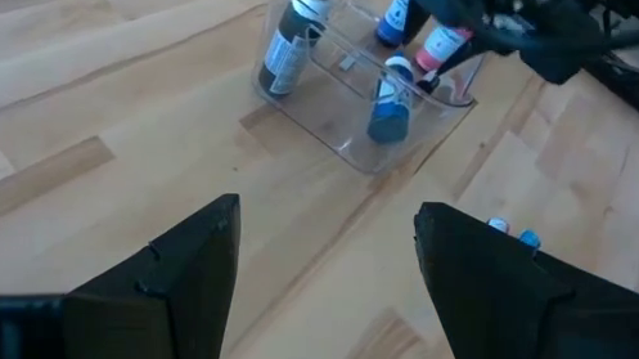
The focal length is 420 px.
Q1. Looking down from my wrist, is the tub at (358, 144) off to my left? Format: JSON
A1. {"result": false}

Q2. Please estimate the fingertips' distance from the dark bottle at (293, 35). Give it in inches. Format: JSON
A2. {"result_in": 9.1}

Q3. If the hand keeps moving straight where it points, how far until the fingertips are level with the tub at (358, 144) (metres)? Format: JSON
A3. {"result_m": 0.248}

